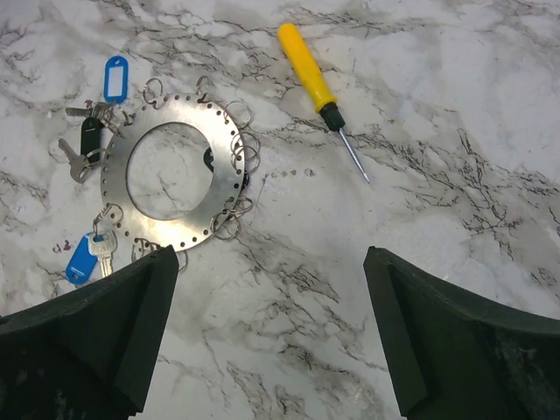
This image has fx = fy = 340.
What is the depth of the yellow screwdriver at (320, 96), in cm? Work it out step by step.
True span ≈ 14.1 cm
Endpoints: (283, 24), (364, 178)
Apparent span = √((364 - 283)² + (178 - 24)²) = 174 px
Distance = focal length · true span / apparent span = 340 · 14.1 / 174 = 27.6 cm
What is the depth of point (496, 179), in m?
0.242
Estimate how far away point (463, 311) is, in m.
0.076
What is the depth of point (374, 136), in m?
0.264
